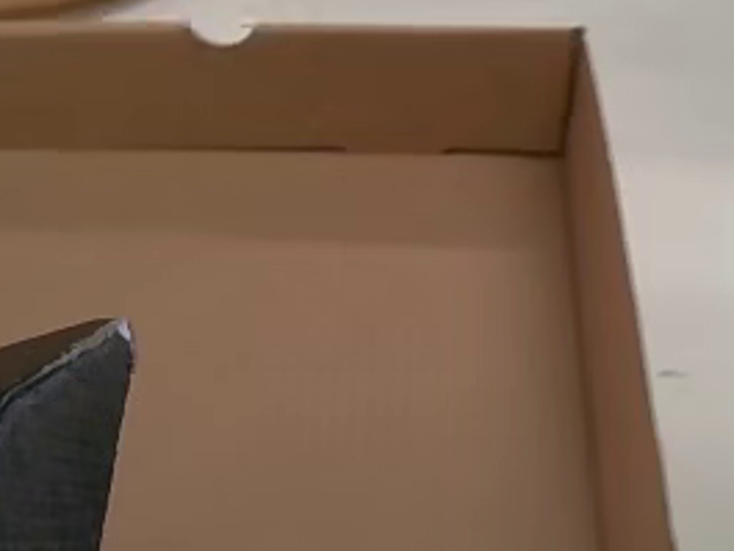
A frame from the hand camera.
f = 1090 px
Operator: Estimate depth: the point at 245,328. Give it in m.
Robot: 0.26 meters.
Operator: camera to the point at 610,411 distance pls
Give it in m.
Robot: 0.23 meters.
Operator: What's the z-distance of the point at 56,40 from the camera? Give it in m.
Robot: 0.28 meters.
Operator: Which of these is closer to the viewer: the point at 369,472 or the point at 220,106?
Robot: The point at 369,472.
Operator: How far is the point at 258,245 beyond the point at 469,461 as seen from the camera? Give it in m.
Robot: 0.04 meters.
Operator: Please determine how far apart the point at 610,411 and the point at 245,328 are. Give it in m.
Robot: 0.09 meters.
